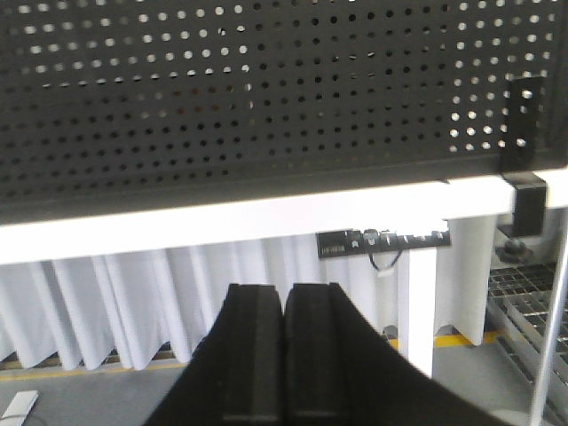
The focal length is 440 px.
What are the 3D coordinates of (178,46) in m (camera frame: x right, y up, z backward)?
(-0.090, 0.131, -0.379)

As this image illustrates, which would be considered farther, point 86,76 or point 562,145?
point 562,145

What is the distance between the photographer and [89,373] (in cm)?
138.3

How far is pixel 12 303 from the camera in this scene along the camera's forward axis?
4.278ft

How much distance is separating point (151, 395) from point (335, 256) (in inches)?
43.28

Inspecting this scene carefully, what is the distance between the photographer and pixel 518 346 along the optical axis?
1240 mm

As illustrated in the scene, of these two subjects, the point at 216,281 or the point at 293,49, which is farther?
the point at 216,281

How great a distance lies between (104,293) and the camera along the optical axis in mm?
1248

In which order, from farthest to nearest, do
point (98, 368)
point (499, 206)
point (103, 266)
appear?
point (98, 368), point (103, 266), point (499, 206)

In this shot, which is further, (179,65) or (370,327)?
(179,65)

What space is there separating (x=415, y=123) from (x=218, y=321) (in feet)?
1.176

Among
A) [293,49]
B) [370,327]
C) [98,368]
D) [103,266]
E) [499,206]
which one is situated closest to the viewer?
[370,327]

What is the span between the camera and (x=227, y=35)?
378 mm

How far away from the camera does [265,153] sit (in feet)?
1.378

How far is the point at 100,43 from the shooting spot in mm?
377

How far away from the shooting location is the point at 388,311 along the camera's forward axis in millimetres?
1341

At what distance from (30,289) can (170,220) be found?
1.105 metres

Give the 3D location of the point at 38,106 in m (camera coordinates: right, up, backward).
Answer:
(-0.220, 0.082, -0.397)

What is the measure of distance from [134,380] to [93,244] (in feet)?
3.568

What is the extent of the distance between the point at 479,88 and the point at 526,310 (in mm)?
1047

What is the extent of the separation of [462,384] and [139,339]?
940 mm

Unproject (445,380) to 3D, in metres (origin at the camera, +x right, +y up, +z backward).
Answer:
(0.455, -0.513, -1.241)

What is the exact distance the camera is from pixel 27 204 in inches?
17.10
